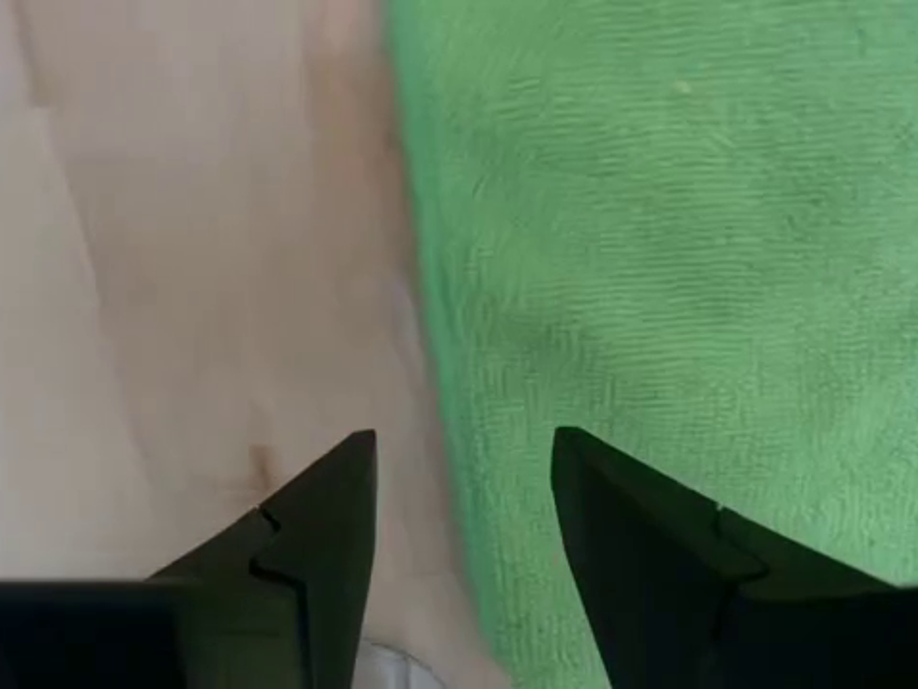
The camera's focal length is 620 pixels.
How far away along the pointing direction is the green towel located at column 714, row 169 from the gripper fingertips (centimetres)? Answer: 2.5cm
How far should you strafe to line up with the green towel (centimetres)? Answer: Right: 4.8cm
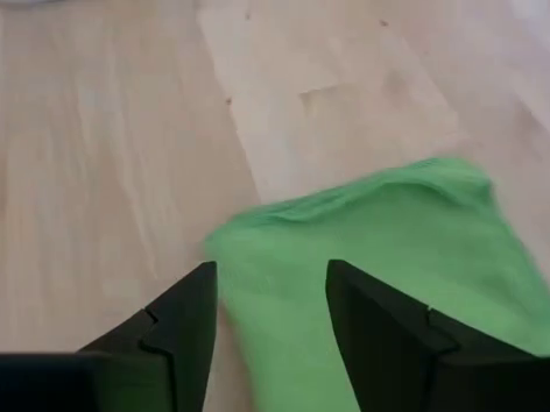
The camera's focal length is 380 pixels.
How far away along the pointing direction is the green towel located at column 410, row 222 from the gripper fingertips (centimetres)? Answer: 9.4cm
How far should you strafe to line up with the green towel (centimetres)? Answer: Right: 8.5cm
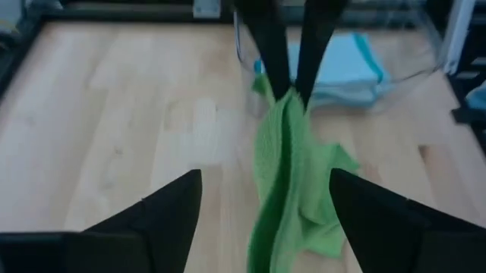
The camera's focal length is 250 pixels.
How far away along the pointing direction is the green towel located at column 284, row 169 from the gripper fingertips (centimetres)? Answer: 1.2cm
How far should you strafe to line up with the green towel (centimetres)? Answer: Right: 0.9cm
